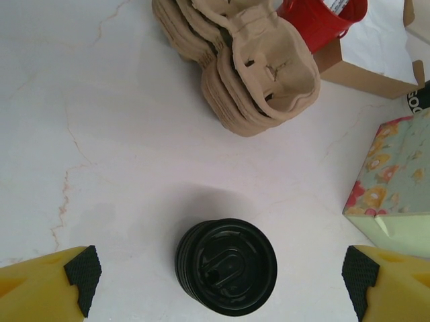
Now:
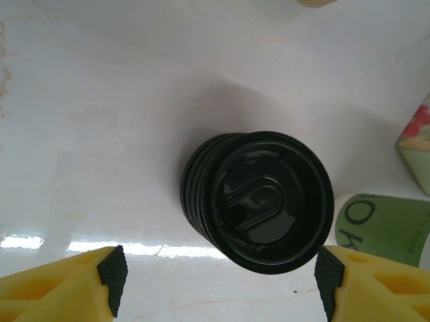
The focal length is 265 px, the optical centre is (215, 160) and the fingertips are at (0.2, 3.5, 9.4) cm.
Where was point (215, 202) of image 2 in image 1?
[195, 268]
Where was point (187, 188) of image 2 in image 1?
[178, 263]
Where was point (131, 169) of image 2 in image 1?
[141, 253]
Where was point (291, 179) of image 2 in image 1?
[250, 248]
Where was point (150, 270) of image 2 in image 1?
out of view
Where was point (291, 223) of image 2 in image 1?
[253, 280]
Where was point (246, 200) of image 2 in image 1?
[218, 266]
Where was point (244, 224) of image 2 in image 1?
[218, 283]
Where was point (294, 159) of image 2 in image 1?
[248, 235]
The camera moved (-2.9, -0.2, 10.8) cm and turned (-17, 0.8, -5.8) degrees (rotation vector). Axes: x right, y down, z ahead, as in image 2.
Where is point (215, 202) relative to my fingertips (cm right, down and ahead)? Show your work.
In image 1: (195, 268)
Lens distortion: small
Without the rotation = (195, 268) rotated by (17, -0.8, 5.8) degrees = (187, 182)
Parallax in x = 187 − 215 = -28 px
Pixels from centre = 187 − 215 = -28 px
Depth = (focal length × move right − pixels from centre × move ahead) ÷ parallax = (265 × (-2.9) − (-28) × 10.8) ÷ (-28) = (-768.5 − (-302.4)) ÷ (-28) = -466.1 ÷ (-28) = 16.6 cm
Right of the camera = (x − centre x) × depth ÷ focal length = (215 − 215) × 16.6 ÷ 265 = 0.0 cm
Down from the camera = (y − centre y) × depth ÷ focal length = (202 − 160) × 16.6 ÷ 265 = 2.6 cm
Offset = (right, down, depth) − fingertips = (0.0, 2.6, 16.6) − (0.2, 3.5, 9.4) = (-0.2, -0.9, 7.2) cm
If I closed now, would that point be between the fingertips? no
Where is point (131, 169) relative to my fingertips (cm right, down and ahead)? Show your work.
In image 1: (141, 253)
Lens distortion: small
Without the rotation = (141, 253) rotated by (17, -0.8, 5.8) degrees = (136, 164)
Parallax in x = 136 − 131 = 5 px, too small to triangulate
Depth by eye ≈ 20.0 cm
Right of the camera = (x − centre x) × depth ÷ focal length = (131 − 215) × 20.0 ÷ 265 = -6.3 cm
Down from the camera = (y − centre y) × depth ÷ focal length = (169 − 160) × 20.0 ÷ 265 = 0.7 cm
Offset = (right, down, depth) − fingertips = (-6.3, 0.7, 20.0) − (0.2, 3.5, 9.4) = (-6.5, -2.8, 10.6) cm
If I closed now, would that point be between the fingertips? no
